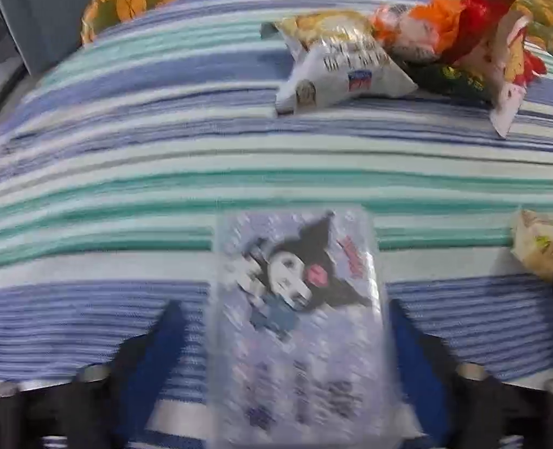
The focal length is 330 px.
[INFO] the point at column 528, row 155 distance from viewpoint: 0.178 m
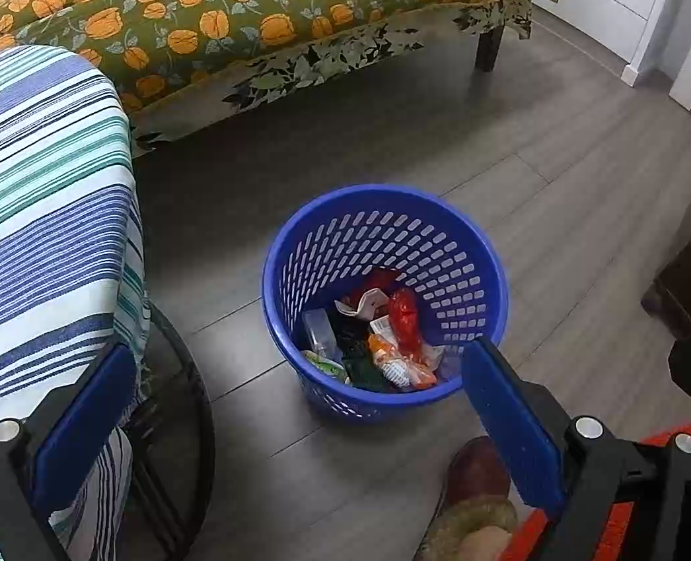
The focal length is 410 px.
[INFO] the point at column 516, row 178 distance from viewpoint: 0.843 m
